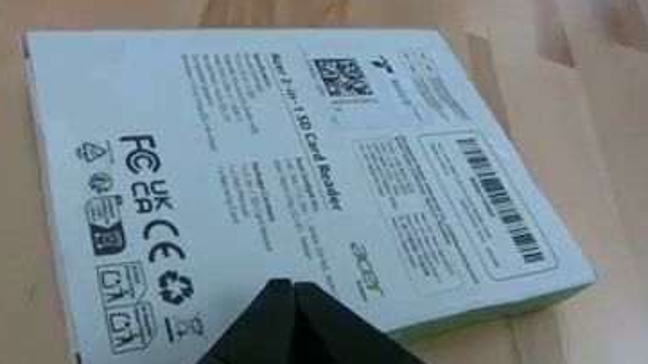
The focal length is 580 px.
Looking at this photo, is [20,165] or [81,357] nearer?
[81,357]

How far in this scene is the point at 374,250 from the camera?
12.9 centimetres

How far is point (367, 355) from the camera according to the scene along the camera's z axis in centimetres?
7.5

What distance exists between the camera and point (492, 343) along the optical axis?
145 mm

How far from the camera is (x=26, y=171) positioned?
0.122 m

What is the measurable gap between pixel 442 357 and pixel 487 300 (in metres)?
0.017

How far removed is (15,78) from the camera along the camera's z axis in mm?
136

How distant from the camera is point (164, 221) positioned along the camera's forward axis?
0.114 metres

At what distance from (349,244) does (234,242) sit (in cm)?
2.6

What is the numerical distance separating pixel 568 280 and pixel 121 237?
0.108 metres

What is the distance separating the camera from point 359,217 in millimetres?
133

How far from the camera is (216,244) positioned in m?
0.114

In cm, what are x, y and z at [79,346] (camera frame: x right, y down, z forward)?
(-4.3, 2.9, 9.6)

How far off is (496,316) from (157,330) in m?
0.085

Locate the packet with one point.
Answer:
(291, 187)

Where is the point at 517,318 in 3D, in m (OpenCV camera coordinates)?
(0.048, 0.034, 0.152)
